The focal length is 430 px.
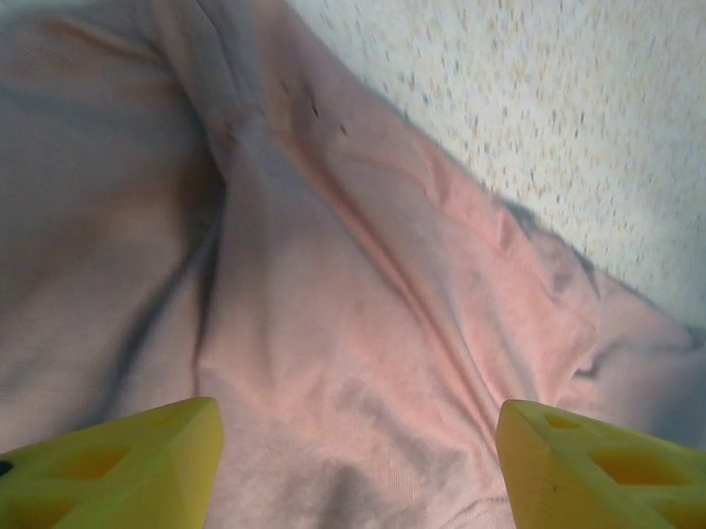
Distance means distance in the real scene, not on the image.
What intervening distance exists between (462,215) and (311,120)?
0.260ft

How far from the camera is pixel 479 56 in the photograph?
0.651 ft

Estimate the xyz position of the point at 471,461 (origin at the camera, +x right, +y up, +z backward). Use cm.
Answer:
(5.2, -8.7, -18.9)

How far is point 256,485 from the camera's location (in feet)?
0.47

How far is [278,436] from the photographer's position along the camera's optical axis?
147 millimetres

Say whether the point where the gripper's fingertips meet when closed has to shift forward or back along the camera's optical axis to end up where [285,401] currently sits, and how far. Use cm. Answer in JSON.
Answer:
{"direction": "forward", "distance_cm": 5.3}

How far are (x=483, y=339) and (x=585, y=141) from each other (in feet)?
0.46

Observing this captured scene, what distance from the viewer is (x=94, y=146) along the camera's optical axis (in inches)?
4.72

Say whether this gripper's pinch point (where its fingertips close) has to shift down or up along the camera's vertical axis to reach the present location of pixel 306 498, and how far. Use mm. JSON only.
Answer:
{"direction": "down", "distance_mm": 50}

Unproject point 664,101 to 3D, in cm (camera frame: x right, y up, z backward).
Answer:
(21.7, 11.3, -29.5)

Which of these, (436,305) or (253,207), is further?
(436,305)

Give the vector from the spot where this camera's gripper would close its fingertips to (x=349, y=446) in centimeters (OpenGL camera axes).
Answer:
(-0.3, -3.5, -6.8)

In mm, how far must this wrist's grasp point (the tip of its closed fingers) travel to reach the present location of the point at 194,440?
34

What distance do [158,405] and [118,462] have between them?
0.06 meters

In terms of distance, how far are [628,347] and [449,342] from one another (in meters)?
0.17

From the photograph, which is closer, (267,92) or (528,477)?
(528,477)

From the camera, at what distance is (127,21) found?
0.12m

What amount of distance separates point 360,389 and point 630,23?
28.4 centimetres

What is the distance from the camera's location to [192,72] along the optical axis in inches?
5.23

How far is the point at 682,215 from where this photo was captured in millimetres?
316

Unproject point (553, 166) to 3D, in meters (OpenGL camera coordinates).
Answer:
(0.108, 0.053, -0.231)

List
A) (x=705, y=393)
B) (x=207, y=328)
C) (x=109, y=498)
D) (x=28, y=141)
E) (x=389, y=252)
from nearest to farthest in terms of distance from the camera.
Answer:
1. (x=109, y=498)
2. (x=28, y=141)
3. (x=207, y=328)
4. (x=389, y=252)
5. (x=705, y=393)

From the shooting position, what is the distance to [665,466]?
6.5 cm

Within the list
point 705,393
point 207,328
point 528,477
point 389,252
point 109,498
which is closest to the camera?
point 109,498

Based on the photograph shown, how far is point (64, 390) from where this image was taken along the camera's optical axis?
0.388ft

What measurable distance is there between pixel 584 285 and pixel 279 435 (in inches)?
7.17

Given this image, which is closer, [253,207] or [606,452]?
[606,452]
